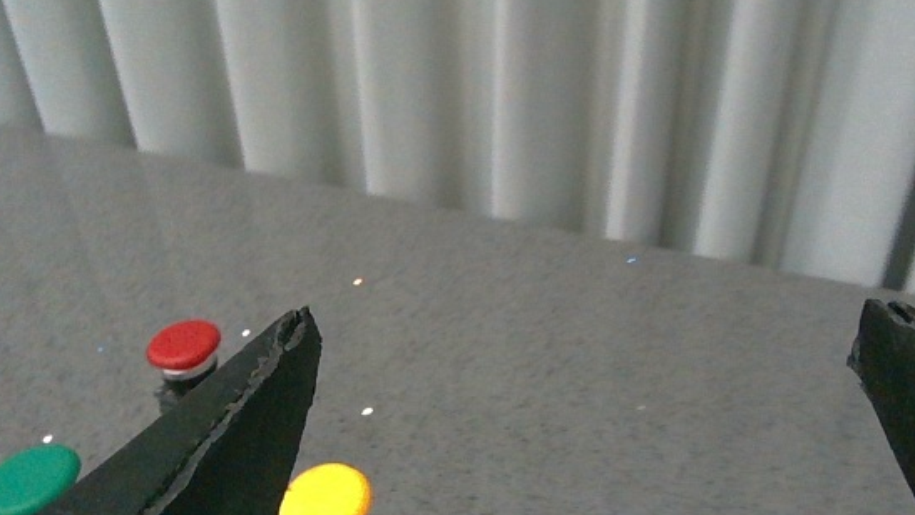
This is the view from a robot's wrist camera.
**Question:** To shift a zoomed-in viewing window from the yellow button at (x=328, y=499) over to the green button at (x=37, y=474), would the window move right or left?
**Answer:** Left.

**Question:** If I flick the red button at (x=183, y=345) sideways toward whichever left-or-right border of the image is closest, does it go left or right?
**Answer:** Left.

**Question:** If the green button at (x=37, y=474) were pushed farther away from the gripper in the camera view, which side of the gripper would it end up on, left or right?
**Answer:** Left.

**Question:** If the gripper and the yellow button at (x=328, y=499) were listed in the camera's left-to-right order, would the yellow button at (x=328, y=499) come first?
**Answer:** Yes.

